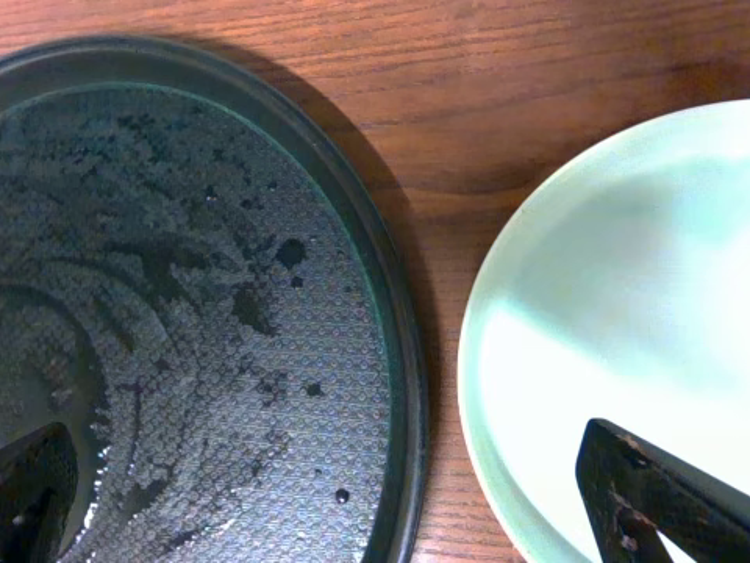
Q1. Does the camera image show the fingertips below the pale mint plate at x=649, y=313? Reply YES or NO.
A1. YES.

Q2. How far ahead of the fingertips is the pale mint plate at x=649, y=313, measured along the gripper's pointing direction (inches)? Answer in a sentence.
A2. Depth-wise, along the approach, the pale mint plate at x=649, y=313 lies in front of the fingers by 4 inches.

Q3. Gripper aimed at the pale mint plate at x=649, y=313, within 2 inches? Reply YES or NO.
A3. NO

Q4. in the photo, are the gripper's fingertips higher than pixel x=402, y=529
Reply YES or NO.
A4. YES.

